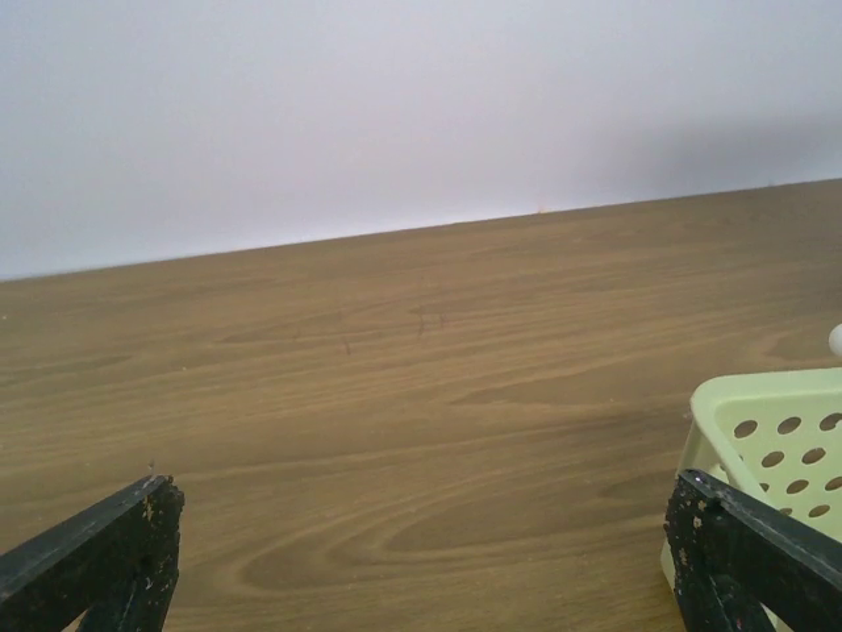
estimated depth of the basket at (767, 428) (inches) = 6
the basket at (767, 428) lateral side = right
